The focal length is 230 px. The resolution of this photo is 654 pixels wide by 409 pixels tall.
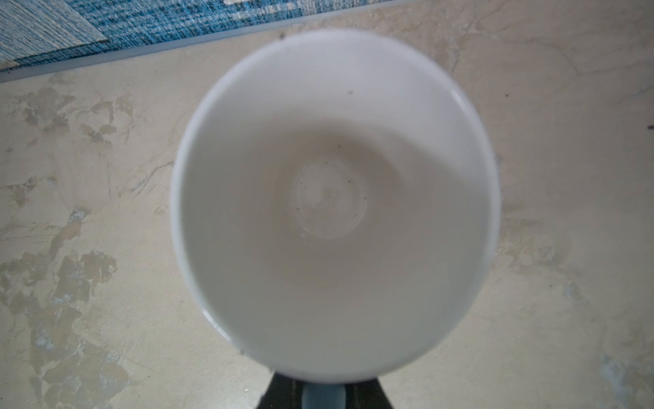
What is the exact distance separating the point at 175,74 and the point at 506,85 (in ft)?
0.906

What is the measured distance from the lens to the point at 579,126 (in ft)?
0.505

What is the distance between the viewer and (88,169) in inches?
8.52

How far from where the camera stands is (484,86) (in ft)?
0.548

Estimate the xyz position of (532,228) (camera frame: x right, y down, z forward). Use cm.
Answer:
(13.8, 1.6, 15.1)

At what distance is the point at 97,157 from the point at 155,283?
0.425ft

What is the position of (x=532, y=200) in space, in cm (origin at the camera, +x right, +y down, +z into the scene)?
(13.9, -0.1, 15.3)

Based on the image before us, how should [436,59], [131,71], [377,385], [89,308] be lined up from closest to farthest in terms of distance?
1. [377,385]
2. [436,59]
3. [89,308]
4. [131,71]

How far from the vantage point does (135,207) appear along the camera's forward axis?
202 mm

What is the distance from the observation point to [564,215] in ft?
0.488

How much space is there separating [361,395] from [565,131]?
0.661 feet

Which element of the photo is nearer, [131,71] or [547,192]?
[547,192]

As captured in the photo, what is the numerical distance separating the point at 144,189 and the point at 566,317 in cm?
32.4

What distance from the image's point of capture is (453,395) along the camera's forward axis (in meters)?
0.146

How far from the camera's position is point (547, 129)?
15.7cm

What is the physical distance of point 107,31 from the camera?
236mm

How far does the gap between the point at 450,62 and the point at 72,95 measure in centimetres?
35.6

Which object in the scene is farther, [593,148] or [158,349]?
[158,349]

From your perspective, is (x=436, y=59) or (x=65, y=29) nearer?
(x=436, y=59)

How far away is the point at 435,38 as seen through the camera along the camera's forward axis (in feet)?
0.583

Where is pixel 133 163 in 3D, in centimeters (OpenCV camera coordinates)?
(-17.3, -3.3, 20.9)

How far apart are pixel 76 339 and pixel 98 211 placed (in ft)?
0.335

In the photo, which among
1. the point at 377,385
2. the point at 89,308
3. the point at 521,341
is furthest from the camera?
the point at 89,308
